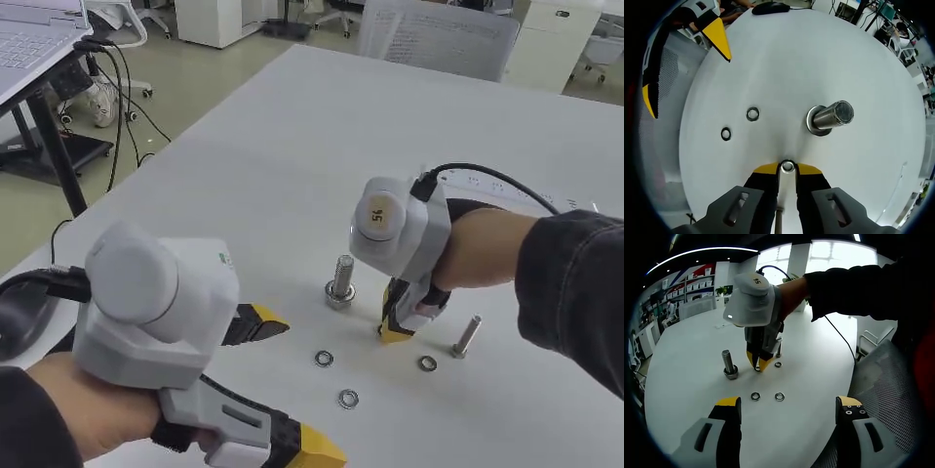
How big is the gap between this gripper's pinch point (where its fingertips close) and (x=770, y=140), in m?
0.04

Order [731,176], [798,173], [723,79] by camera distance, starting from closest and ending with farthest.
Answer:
[798,173]
[731,176]
[723,79]

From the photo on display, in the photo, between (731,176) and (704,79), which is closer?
(731,176)

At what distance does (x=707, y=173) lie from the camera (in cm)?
11.8

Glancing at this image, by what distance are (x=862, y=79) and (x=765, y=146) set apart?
20.3cm

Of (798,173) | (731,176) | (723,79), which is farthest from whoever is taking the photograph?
(723,79)

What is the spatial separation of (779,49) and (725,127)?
151 millimetres

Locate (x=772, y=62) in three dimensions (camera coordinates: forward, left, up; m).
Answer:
(0.142, 0.016, 0.087)

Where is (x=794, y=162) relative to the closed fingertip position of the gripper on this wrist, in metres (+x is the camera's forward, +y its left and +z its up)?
(-0.004, -0.011, 0.007)

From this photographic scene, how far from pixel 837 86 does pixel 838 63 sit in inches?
1.95

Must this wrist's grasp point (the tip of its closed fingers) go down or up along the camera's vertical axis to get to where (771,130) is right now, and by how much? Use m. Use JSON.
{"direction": "up", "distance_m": 0.048}

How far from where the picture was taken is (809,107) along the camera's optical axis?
131 millimetres

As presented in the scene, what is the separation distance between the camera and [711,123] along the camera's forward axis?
0.13 metres

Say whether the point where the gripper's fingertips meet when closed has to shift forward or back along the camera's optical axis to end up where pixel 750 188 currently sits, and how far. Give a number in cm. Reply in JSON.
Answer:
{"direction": "back", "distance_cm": 6.8}

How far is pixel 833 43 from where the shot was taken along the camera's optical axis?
15.1 centimetres

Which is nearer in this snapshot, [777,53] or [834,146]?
[834,146]

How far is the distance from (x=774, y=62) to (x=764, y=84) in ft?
0.14

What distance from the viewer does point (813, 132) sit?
0.11 m

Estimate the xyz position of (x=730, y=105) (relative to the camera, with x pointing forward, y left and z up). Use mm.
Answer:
(133, 75, 19)

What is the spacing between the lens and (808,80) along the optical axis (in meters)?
0.14

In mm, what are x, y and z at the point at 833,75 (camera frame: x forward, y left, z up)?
(139, -79, 69)

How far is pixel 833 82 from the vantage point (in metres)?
0.14

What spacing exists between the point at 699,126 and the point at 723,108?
2.35 inches

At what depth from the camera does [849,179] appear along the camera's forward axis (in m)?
0.12

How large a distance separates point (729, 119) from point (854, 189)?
228mm

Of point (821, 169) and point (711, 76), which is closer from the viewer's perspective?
point (821, 169)

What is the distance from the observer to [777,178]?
0.252 ft
